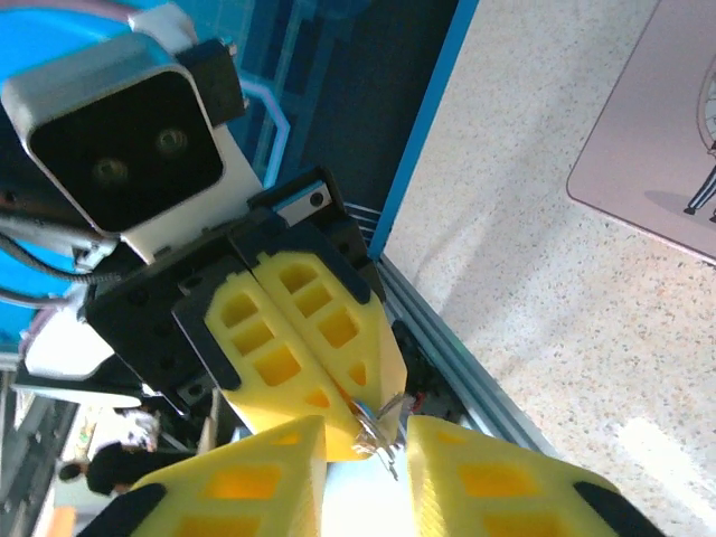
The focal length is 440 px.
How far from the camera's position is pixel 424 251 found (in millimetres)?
652

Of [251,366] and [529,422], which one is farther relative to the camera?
[529,422]

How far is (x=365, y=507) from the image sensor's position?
67.1cm

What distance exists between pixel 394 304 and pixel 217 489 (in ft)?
2.09

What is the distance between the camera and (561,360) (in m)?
0.40

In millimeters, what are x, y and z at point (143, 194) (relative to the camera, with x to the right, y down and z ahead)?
(-62, -23, 125)

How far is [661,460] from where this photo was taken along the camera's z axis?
0.31m

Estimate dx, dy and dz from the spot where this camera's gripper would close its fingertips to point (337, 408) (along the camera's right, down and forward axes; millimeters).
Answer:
(-7, 0, 17)

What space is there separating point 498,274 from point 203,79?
0.43 metres

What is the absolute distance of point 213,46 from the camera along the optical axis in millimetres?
119

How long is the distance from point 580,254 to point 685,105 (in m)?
0.17

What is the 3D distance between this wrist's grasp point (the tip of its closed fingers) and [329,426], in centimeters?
1.8

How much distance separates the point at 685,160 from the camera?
0.25 meters

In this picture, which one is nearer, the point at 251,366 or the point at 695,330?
the point at 251,366

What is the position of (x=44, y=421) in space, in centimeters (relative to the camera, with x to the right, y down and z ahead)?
(-326.0, 153.1, 447.7)

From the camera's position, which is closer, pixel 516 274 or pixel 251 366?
pixel 251 366

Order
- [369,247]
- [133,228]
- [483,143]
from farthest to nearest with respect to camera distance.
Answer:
[369,247], [483,143], [133,228]

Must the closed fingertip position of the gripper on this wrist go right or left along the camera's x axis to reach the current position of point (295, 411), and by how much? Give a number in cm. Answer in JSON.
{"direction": "left", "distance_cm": 1.8}

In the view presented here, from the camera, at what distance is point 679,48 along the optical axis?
0.860 feet

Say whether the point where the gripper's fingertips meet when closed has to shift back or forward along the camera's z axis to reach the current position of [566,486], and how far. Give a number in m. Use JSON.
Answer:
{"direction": "back", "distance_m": 0.030}

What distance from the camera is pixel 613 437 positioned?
34.2 centimetres

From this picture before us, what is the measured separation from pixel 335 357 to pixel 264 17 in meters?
0.67

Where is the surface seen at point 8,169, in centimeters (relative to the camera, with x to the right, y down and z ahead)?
(-13.7, -4.0, 16.9)

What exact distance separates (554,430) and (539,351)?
2.85 inches

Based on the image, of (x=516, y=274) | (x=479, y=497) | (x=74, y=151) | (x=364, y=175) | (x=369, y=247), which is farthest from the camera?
(x=369, y=247)

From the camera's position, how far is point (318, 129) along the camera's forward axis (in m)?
0.73

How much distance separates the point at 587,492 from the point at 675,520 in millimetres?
326
